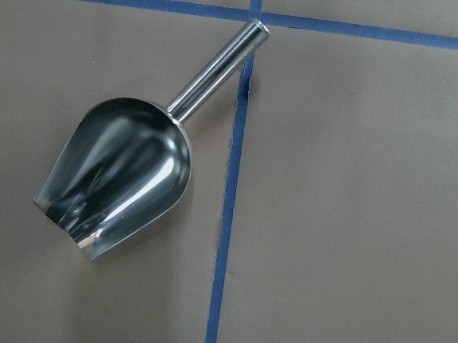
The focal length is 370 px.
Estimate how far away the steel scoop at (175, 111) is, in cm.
30.4
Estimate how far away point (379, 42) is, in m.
0.319
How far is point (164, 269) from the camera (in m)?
0.330
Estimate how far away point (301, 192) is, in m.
0.326
